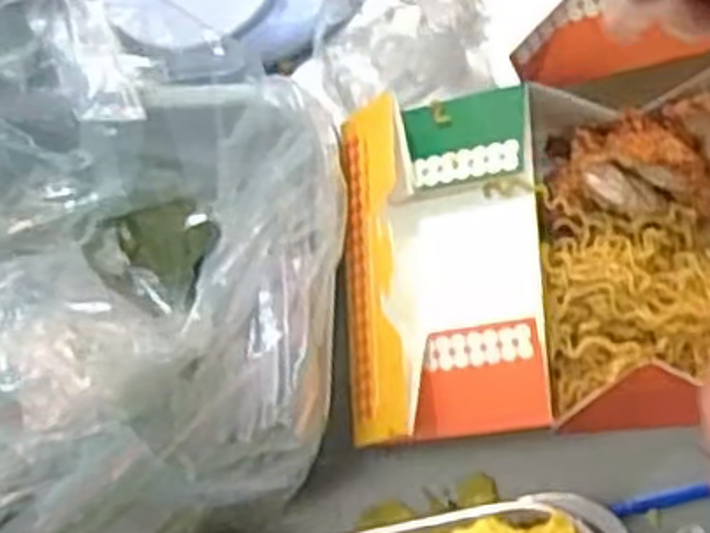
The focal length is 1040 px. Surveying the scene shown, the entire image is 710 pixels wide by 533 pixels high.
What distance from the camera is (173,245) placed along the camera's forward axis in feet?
1.994

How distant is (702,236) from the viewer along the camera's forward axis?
522mm

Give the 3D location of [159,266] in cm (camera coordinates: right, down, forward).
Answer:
(-10.1, 0.2, 60.9)

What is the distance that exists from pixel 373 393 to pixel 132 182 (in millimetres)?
185

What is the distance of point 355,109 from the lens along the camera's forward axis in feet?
1.873

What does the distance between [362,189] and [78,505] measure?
204 millimetres

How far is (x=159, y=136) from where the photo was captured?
0.608m

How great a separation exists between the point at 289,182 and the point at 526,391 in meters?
0.150

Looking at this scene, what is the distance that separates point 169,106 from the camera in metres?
0.591

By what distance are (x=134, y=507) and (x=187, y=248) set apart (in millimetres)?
154

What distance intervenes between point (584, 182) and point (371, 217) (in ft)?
0.360

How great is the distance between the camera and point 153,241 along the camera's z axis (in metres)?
0.612

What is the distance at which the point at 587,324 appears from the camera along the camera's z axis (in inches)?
20.19

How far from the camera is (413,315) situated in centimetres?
52.4

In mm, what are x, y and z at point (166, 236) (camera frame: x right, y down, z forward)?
(-98, -14, 611)

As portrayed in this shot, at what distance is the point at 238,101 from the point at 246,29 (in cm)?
5.7

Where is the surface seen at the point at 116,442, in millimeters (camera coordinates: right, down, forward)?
(-106, 84, 517)

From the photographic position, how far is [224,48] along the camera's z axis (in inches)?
22.90
